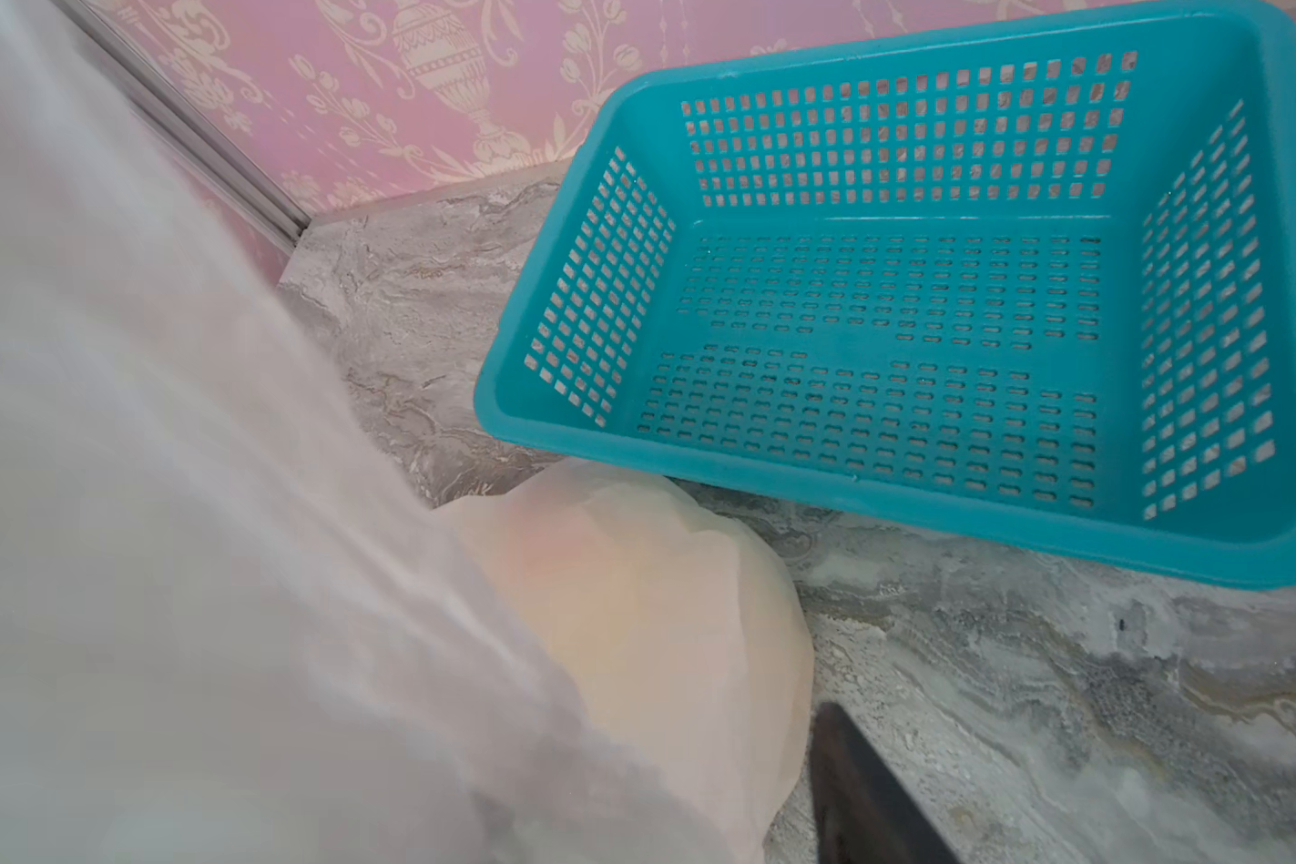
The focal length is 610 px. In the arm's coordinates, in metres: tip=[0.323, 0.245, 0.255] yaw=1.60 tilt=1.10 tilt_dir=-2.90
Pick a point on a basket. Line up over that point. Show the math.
Basket: at (945, 279)
Spot straight below the gripper: (841, 811)
Offset right in the image ~ 0.111 m
Offset up in the image ~ 0.268 m
Image right, in the arm's axes = (cos(yaw), sin(yaw)) = (cos(1.60), sin(1.60)) = (-0.029, 1.000)
Image up, in the arm's axes = (-sin(yaw), cos(yaw)) = (-1.000, -0.029)
Move = offset right * image right + offset up * image up = 0.111 * (-0.029, 1.000) + 0.268 * (-1.000, -0.029) = (-0.271, 0.103) m
New position = tip + move = (0.323, 0.245) + (-0.271, 0.103) = (0.052, 0.348) m
Distance to move = sqrt((-0.271)**2 + 0.103**2) = 0.290 m
Lined up to begin with (within 0.02 m)? 0.290 >= 0.02, so no
